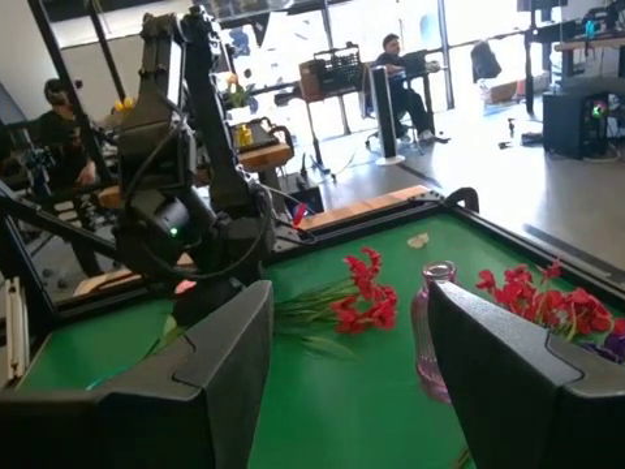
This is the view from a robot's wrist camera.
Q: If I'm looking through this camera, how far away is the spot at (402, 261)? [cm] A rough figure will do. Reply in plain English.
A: Looking through the camera, the spot at (402, 261) is about 59 centimetres away.
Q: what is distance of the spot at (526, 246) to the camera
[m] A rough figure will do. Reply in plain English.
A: In this image, the depth of the spot at (526, 246) is roughly 0.55 metres.
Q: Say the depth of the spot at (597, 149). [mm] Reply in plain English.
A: Looking through the camera, the spot at (597, 149) is about 2969 millimetres away.
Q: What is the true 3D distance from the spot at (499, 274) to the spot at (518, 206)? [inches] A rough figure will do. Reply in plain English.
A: Taking depth into account, the spot at (499, 274) and the spot at (518, 206) are 85 inches apart.
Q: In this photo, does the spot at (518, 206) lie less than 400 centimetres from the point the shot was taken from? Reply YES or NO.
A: YES
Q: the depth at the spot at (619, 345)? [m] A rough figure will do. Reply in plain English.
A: The camera sees the spot at (619, 345) at a depth of 0.38 metres.
